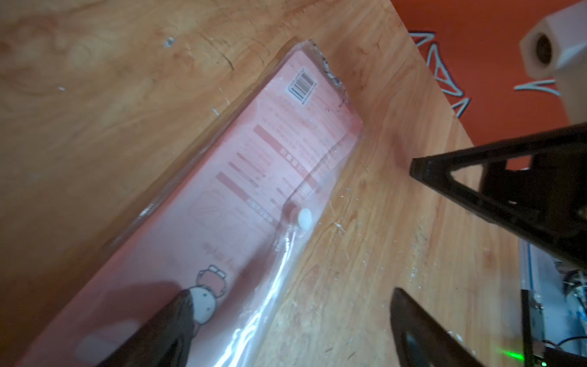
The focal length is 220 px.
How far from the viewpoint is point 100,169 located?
0.309 ft

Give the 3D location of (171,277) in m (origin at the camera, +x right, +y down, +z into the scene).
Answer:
(-0.057, 0.041, 0.102)

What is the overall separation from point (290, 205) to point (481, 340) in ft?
0.956

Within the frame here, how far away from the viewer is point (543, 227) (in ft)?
0.429

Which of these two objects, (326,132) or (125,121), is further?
(326,132)

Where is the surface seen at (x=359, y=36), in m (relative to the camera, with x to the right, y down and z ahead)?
(0.074, -0.154, 0.239)

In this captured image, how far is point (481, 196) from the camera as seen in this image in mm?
151

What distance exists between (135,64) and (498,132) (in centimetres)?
59.3

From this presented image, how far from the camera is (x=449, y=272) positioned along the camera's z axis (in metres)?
0.249

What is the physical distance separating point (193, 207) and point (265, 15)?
148 millimetres

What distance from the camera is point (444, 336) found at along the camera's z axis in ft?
0.233

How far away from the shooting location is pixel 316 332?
0.461ft

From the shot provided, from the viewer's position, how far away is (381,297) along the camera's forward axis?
0.589ft

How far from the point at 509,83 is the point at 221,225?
524 millimetres

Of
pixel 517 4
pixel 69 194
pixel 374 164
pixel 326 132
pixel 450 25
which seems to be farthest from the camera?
pixel 450 25

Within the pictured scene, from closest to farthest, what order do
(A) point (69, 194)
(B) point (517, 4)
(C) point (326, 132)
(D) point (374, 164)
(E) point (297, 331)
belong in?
(A) point (69, 194), (E) point (297, 331), (C) point (326, 132), (D) point (374, 164), (B) point (517, 4)

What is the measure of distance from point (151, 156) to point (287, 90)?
101mm

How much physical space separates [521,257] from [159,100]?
595 millimetres

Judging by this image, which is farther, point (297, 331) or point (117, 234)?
point (297, 331)

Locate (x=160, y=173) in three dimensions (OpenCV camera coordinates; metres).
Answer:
(-0.066, -0.005, 0.107)

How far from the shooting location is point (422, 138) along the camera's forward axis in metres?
0.277

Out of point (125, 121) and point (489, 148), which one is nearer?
point (125, 121)

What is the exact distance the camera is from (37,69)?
3.46 inches
